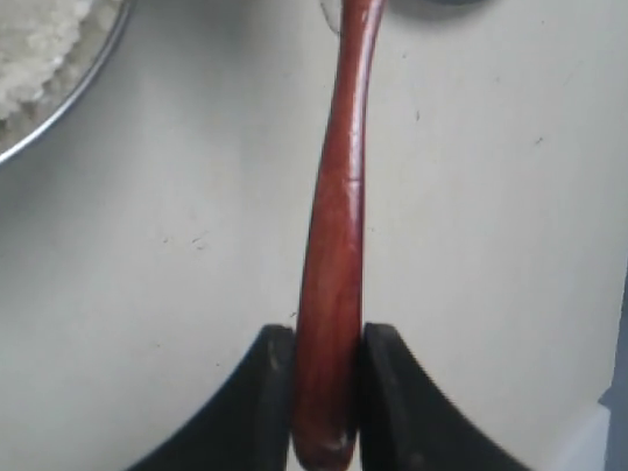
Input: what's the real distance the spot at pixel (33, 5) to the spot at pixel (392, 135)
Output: around 203 millimeters
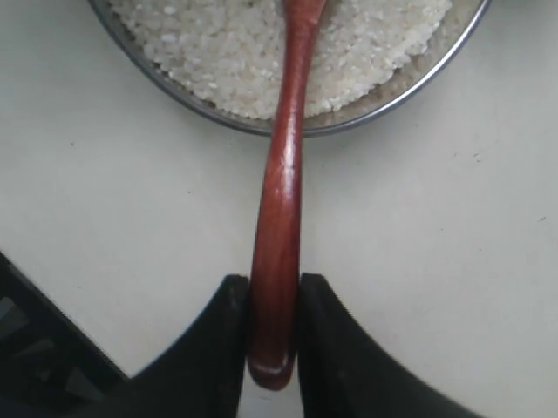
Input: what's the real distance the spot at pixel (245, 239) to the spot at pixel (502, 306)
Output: around 208 millimeters
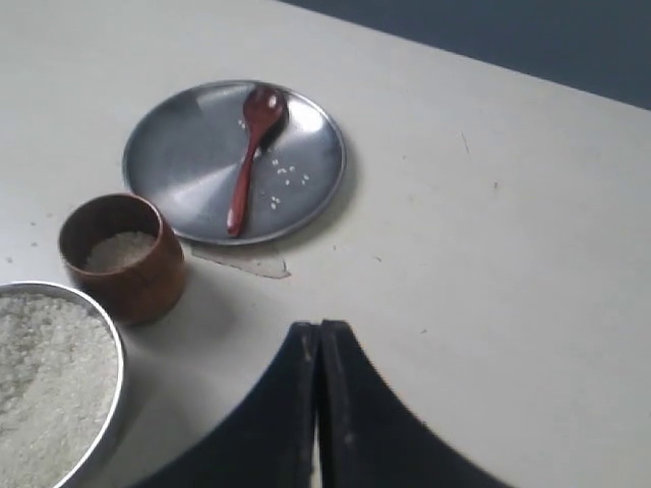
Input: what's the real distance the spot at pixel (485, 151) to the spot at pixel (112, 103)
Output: around 373 millimeters
